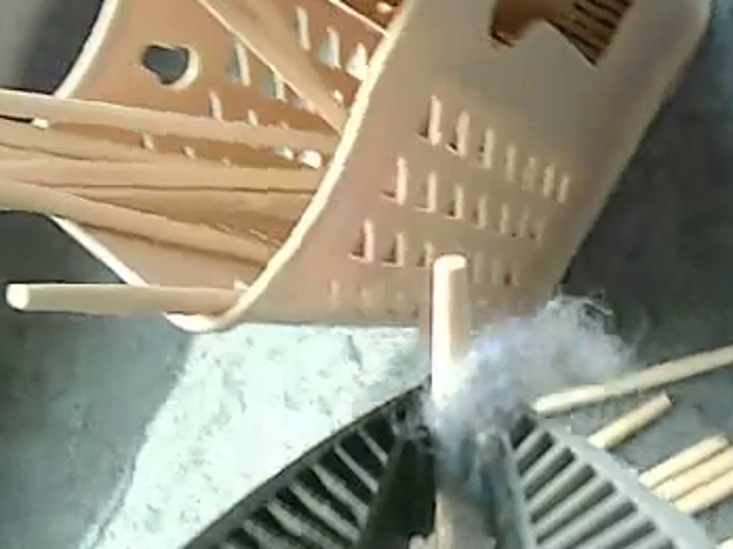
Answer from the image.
<question>which one is more distant pixel (171,89) or pixel (662,360)</question>
<answer>Pixel (662,360)</answer>
<question>which one is more distant pixel (685,9) or pixel (108,205)</question>
<answer>Pixel (685,9)</answer>
<question>which one is more distant pixel (239,316) or pixel (87,348)</question>
<answer>Pixel (87,348)</answer>
